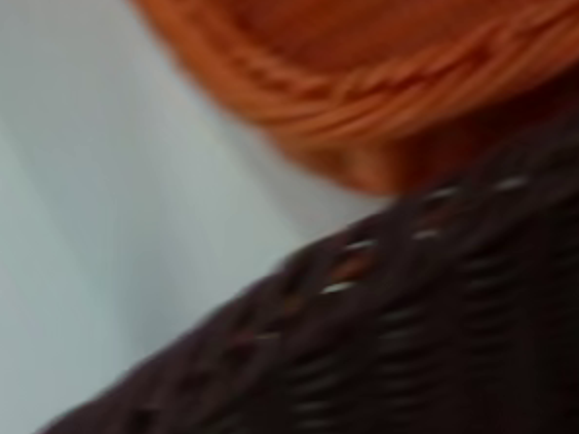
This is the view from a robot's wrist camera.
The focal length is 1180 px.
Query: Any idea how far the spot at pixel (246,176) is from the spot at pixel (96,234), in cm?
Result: Roughly 4.4 cm.
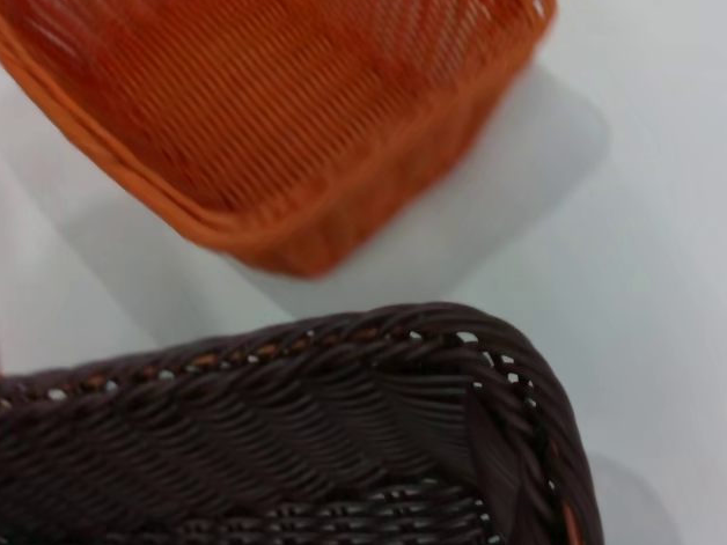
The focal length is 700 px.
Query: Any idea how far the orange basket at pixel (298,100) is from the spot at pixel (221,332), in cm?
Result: Roughly 14.5 cm.
